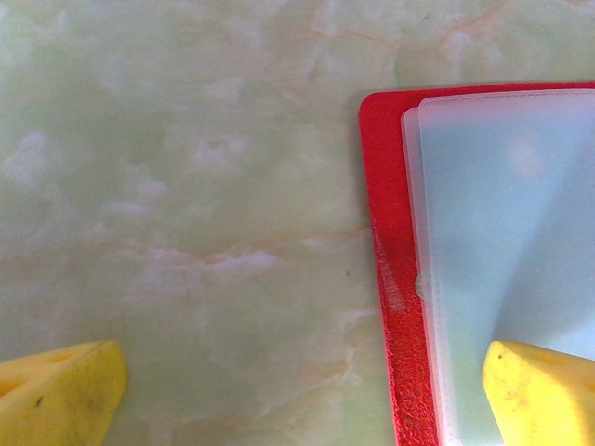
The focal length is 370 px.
Guess how far point 410,114 is from the lens. I need it in mm. Reply in plain English. The camera is 103 millimetres from point 410,114.
How far is point 508,43 located from point 134,80 in mm? Reply in plain English. Best guess: 112 millimetres.
What's the distance from my viewpoint to point 520,389 in mm? Reply in plain English. It's about 80 millimetres away.
